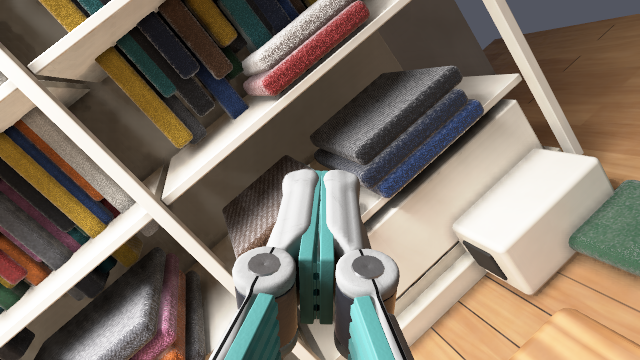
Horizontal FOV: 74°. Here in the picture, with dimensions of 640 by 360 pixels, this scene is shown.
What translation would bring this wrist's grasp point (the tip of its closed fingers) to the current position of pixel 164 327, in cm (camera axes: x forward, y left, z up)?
(100.6, 41.8, -38.2)

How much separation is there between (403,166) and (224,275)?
60.3 centimetres

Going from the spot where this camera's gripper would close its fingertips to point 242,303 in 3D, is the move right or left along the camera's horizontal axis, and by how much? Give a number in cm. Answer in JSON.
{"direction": "left", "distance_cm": 1.8}

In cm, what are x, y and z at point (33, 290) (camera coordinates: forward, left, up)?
(134.9, 90.9, -35.0)

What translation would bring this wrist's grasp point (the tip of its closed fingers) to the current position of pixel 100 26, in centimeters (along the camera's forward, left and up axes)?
(90.5, 53.7, 39.0)

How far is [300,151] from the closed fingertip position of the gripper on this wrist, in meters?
1.921

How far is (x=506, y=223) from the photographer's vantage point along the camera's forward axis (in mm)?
1274

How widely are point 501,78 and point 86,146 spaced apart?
50.89 inches

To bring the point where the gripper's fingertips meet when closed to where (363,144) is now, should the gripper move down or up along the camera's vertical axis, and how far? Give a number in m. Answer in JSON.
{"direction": "up", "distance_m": 0.118}

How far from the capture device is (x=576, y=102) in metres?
1.915

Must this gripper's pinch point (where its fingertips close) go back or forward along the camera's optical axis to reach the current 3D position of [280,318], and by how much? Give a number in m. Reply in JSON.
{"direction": "back", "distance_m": 0.035}

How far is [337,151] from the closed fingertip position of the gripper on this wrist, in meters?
1.274

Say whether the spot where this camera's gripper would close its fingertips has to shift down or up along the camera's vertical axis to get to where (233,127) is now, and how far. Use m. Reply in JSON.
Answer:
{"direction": "up", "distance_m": 0.180}

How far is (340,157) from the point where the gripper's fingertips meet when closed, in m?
1.329

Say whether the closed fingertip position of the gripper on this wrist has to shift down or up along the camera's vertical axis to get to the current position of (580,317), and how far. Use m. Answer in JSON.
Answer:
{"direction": "down", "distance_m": 0.109}

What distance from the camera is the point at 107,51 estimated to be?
130.8 cm

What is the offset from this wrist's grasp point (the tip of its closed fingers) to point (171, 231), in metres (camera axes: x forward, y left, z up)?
(0.988, 0.392, -0.122)

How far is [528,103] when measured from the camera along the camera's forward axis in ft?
7.114

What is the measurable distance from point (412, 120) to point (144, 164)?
1.199 metres

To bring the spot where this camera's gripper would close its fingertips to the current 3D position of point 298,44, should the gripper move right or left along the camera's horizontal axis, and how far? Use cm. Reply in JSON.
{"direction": "left", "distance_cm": 6.1}
